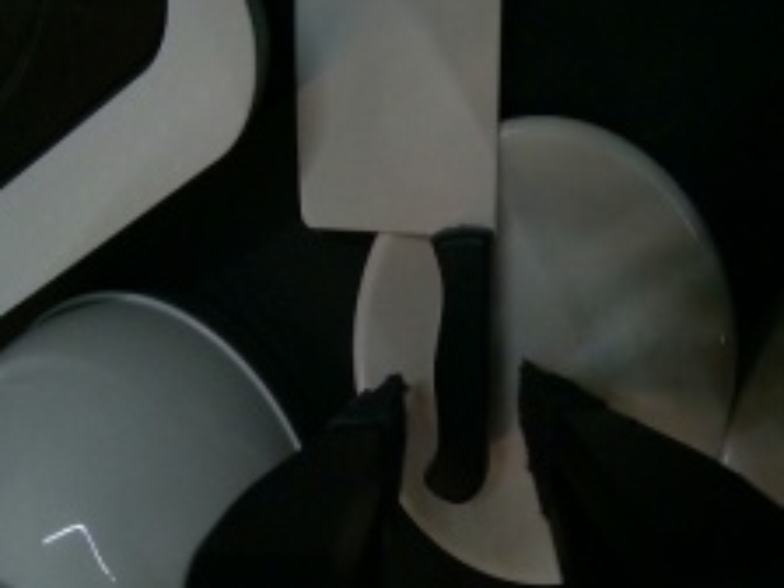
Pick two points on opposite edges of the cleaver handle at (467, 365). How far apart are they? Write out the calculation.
Actual size ≈ 1.4 cm
Opposite edges: (435, 364), (487, 366)
Size in the image = √((487 − 435)² + (366 − 364)²) = 52 px
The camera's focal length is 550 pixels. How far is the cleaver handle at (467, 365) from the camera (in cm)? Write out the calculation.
Distance = focal length × actual size / size in the image = 550 × 1.4 / 52 = 14.8 cm
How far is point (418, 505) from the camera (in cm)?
16.6
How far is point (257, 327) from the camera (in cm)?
17.2
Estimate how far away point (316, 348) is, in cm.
17.1
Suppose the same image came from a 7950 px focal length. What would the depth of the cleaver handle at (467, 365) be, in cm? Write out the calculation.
Distance = focal length × actual size / size in the image = 7950 × 1.4 / 52 = 214.0 cm
